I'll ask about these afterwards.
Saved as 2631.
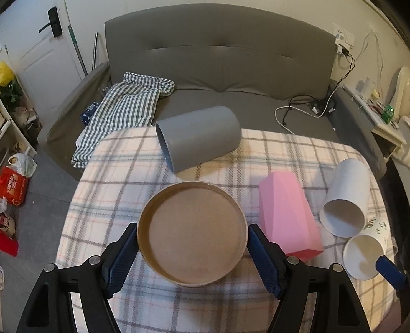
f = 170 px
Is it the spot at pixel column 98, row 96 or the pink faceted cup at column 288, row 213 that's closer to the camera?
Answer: the pink faceted cup at column 288, row 213
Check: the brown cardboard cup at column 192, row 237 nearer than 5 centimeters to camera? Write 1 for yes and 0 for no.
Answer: 0
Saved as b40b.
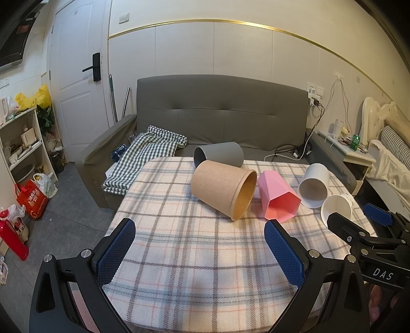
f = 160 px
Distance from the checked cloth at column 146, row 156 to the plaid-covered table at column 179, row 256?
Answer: 63.3 centimeters
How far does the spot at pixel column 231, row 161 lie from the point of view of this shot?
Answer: 34.0 centimeters
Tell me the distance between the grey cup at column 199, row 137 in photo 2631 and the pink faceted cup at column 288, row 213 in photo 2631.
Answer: 12.7 centimeters
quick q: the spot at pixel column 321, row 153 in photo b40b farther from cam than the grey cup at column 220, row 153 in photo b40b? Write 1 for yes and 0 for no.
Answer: 1
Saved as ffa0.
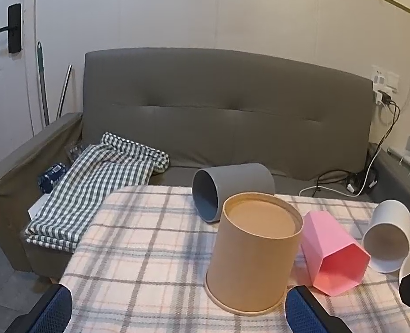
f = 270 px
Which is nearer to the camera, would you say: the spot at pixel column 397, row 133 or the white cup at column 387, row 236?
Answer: the white cup at column 387, row 236
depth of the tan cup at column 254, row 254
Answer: 20.3 centimeters
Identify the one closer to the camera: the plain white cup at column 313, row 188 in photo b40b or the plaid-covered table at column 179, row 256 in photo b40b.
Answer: the plaid-covered table
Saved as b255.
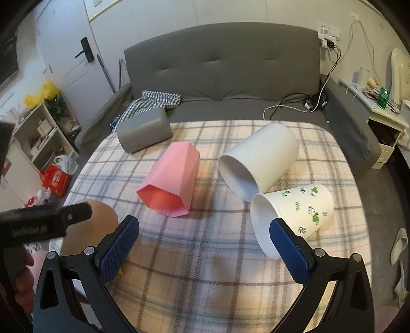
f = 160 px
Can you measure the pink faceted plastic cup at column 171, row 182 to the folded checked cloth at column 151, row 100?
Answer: 86.5 centimeters
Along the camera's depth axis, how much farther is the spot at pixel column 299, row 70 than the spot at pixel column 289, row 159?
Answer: 40.0 centimeters
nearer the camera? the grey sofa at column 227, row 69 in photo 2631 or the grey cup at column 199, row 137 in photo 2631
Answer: the grey cup
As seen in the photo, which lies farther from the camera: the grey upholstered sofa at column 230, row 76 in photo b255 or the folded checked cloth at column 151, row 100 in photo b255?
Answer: the folded checked cloth
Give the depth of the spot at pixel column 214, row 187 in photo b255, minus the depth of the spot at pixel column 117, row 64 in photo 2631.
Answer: -45.5 centimeters
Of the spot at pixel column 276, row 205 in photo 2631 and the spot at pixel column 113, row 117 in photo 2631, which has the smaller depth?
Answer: the spot at pixel column 276, row 205 in photo 2631
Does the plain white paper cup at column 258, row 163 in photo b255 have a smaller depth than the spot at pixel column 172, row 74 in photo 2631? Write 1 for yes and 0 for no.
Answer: 1
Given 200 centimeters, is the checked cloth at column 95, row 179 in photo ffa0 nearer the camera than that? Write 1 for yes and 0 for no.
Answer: 1
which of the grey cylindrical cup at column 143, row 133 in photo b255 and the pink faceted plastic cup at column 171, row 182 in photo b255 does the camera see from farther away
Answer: the grey cylindrical cup
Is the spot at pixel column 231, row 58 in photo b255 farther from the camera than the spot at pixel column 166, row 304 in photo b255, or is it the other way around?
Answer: the spot at pixel column 231, row 58 in photo b255
